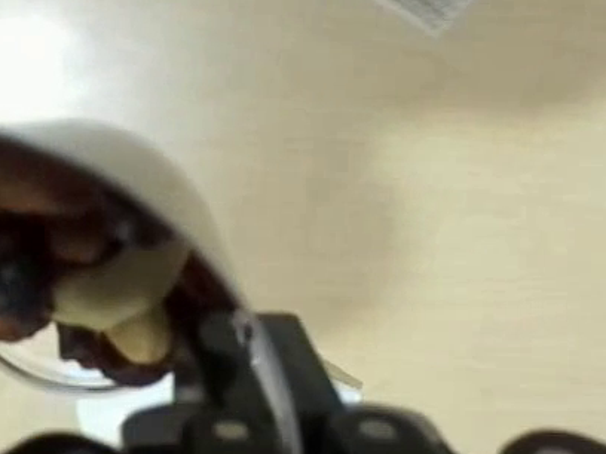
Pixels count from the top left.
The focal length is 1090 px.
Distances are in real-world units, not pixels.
how far is it pixel column 563, row 303 to pixel column 271, row 25
Answer in a sentence. That's roughly 11.2 inches.
Which lies at a shorter distance from the camera: pixel column 556, row 31 or pixel column 585, row 288? Tell me briefly. Pixel column 556, row 31, it seems.
I'd like the distance from the camera to pixel column 271, row 25. Tell me briefly. Somewhere near 22.8 inches.
i need the depth for pixel column 516, row 417
Tell me briefly. 31.9 inches or so.
Judge whether pixel column 198, row 91 lies more than 30 inches away from the camera. No.
Compute the depth of pixel column 563, row 303 in camera coordinates. Answer in a sentence. The depth is 29.2 inches.
distance camera pixel column 268, row 414
Tell me briefly. Estimated at 5.5 inches.
